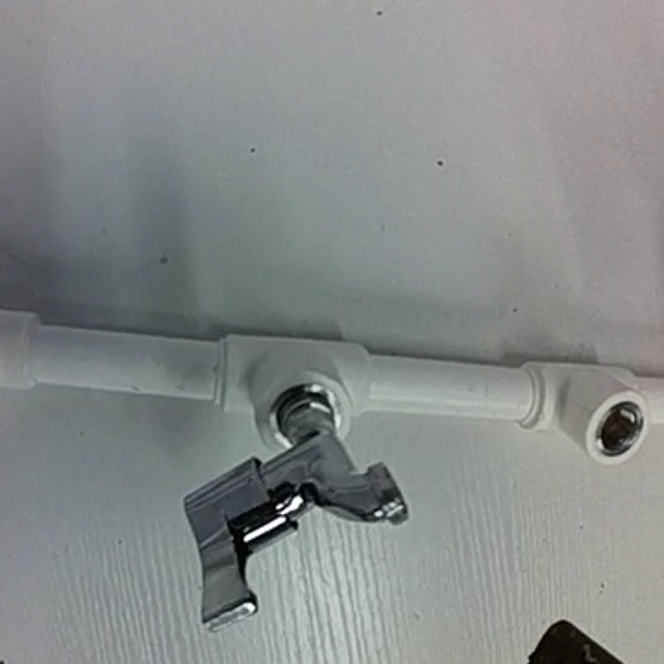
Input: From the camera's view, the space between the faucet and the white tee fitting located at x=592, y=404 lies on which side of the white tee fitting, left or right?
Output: left
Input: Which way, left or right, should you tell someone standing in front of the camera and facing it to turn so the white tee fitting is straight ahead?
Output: left
